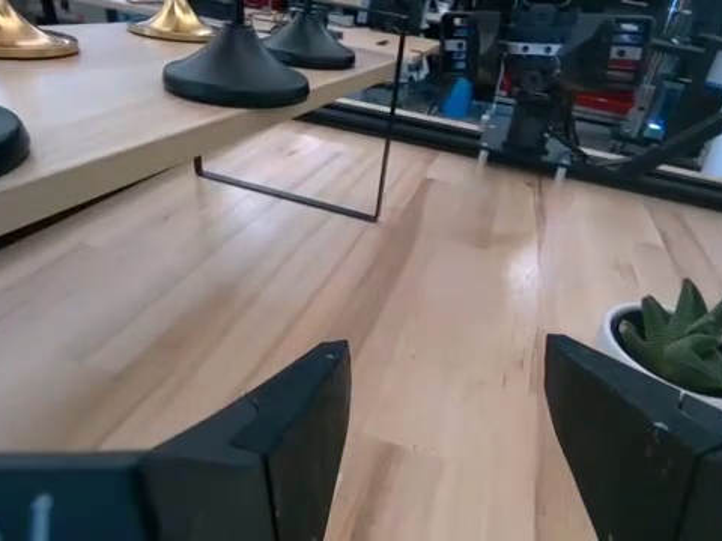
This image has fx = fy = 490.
1. Quick check: how far is the spot at pixel <483, 203> from the spot at pixel <710, 432>, in centimetres?
roughly 49.4 centimetres
2. Check whether the spot at pixel <483, 203> lies at a greater depth than the spot at pixel <42, 412>. True or false?
true
3. Can you estimate how far the spot at pixel <412, 469> is from the spot at pixel <42, 412>, in centimetres?
Best guess: 18.3 centimetres.
4. How far is the spot at pixel <378, 63> from the spot at pixel <92, 120>, in centimetres?
roughly 23.7 centimetres
5. Which is closest to the camera between the spot at pixel <412, 469> and the spot at pixel <710, 432>?
The spot at pixel <710, 432> sits closer.
6. depth of the spot at pixel <664, 334>
Answer in centimetres.
Close to 23.2 centimetres.
7. Is the spot at pixel <92, 120> or the spot at pixel <378, 63> the nearer one?
The spot at pixel <92, 120>, I think.
